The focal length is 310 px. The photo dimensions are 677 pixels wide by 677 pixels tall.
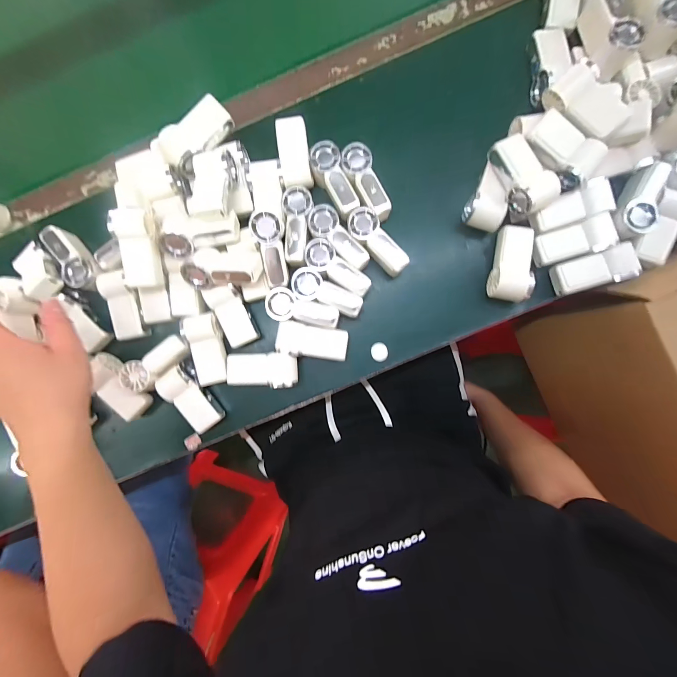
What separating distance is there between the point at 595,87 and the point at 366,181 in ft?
0.887

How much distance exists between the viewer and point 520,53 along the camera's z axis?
399 millimetres

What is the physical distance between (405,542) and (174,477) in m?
0.590

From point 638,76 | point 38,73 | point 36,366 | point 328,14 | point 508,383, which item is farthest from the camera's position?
point 508,383

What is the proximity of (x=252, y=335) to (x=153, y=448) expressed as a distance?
224mm

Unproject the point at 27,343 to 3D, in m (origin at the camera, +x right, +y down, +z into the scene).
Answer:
(-0.299, 0.005, 0.299)

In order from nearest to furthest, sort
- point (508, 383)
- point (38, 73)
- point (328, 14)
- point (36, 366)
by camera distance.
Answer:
point (36, 366), point (38, 73), point (328, 14), point (508, 383)

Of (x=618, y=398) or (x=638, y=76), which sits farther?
(x=618, y=398)

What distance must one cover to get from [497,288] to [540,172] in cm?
14.3

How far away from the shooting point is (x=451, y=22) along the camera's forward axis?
16.69 inches

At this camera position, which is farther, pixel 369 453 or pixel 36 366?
pixel 369 453

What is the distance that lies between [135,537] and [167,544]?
32.3 centimetres

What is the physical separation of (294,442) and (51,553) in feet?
0.990

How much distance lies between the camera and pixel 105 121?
0.556 meters

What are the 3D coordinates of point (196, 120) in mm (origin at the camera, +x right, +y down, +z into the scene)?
(-175, -270, 384)

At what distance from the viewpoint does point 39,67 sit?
0.488m

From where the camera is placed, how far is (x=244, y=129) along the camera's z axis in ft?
1.417

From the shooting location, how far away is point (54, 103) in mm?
517

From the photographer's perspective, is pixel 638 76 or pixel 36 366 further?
pixel 638 76

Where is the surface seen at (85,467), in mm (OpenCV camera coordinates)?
(-255, 130, 313)

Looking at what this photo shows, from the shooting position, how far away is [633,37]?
0.342m

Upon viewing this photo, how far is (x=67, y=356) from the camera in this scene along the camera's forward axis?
0.312m

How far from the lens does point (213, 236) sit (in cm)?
38.7
